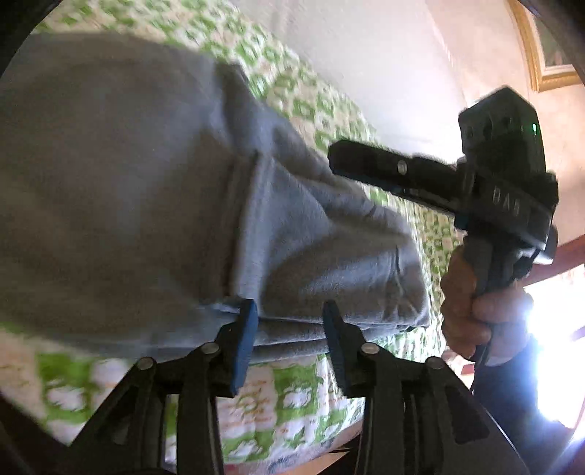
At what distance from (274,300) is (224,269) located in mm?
36

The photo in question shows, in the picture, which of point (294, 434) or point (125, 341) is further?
point (294, 434)

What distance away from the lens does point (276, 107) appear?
0.219 metres

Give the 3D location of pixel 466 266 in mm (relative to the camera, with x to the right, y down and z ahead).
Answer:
(102, 12, 101)

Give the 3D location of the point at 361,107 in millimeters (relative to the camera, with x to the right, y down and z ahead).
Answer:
(175, -341, 459)

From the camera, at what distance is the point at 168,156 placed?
0.113 m

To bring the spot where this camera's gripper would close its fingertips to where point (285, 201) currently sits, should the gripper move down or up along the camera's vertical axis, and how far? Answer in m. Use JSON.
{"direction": "up", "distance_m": 0.066}

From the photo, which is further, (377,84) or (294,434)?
(377,84)

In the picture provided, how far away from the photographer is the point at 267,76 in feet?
0.729

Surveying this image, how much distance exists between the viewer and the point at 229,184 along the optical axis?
140 millimetres

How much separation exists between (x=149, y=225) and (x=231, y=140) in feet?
0.289

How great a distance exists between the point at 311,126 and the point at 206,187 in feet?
0.594

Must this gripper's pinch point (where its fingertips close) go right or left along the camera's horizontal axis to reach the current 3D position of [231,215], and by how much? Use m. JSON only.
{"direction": "left", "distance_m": 0.035}

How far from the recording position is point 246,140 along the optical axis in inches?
6.07

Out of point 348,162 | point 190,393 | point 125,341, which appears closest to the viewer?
point 190,393

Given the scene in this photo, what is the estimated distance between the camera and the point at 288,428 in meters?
0.129

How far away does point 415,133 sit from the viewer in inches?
20.80

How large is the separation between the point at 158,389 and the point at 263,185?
0.420 feet

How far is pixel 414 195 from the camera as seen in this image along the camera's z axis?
0.358ft

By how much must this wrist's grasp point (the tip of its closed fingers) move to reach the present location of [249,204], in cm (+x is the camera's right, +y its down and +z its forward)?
(-2.5, -6.0, 0.3)

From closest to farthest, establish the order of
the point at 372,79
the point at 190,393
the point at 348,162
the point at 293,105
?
the point at 190,393 → the point at 348,162 → the point at 293,105 → the point at 372,79

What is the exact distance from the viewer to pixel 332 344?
93 millimetres

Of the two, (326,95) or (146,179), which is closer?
(146,179)

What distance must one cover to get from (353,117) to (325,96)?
85mm

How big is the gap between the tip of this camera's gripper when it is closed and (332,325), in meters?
0.038

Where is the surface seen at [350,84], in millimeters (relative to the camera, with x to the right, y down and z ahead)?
(135, -369, 402)

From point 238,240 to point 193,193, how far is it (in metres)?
0.041
